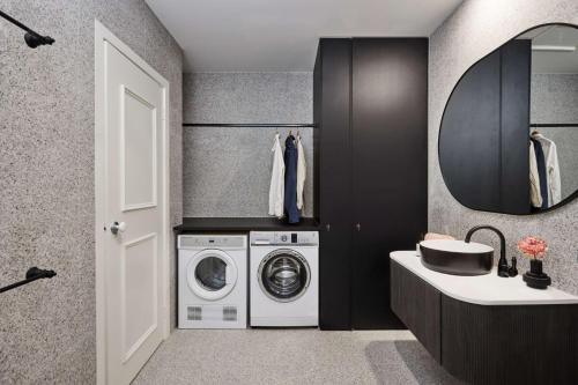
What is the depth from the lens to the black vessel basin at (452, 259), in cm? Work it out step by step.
Edges: (419, 253), (493, 259)
Physical size parallel to the image plane ≈ 38.9 cm
Size in the image = √((493 − 419)² + (259 − 253)²) = 74 px
Focal length ≈ 310 px
Distance = focal length × physical size / size in the image = 310 × 38.9 / 74 = 163.0 cm
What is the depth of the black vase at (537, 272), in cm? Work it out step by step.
Edges: (536, 258), (536, 289)
Physical size parallel to the image plane ≈ 14.1 cm
Size in the image = 289 − 258 = 31 px
Distance = focal length × physical size / size in the image = 310 × 14.1 / 31 = 141.0 cm
